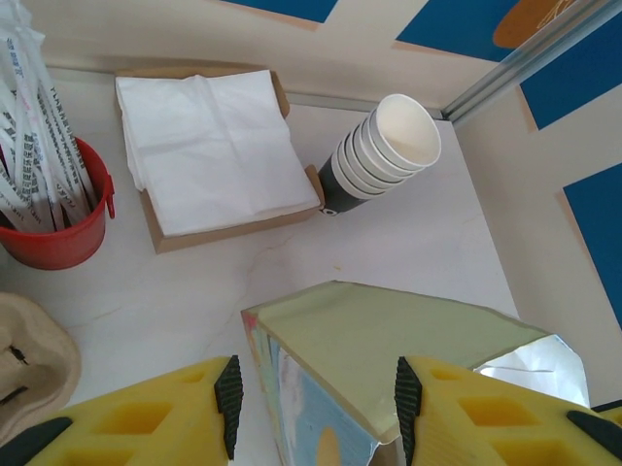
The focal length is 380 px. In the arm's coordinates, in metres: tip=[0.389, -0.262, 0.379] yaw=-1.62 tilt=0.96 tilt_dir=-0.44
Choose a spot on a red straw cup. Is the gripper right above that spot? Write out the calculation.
Red straw cup: pixel (59, 236)
Where the gripper would land: (152, 393)
Error right in the image ~ -0.098 m
Error up in the image ~ 0.113 m
Image right, in the arm's axes = (cos(yaw), sin(yaw)) = (cos(-1.62), sin(-1.62)) = (-0.049, -0.999)
Image up, in the arm's axes = (-sin(yaw), cos(yaw)) = (0.999, -0.049)
Move = error right * image right + error up * image up = -0.098 * (-0.049, -0.999) + 0.113 * (0.999, -0.049) = (0.118, 0.092) m
New position = tip + move = (0.389, -0.262) + (0.118, 0.092) = (0.507, -0.170) m
Length of the move = sqrt(0.118**2 + 0.092**2) = 0.150 m
Lined up (within 0.02 m)? 0.150 >= 0.02, so no
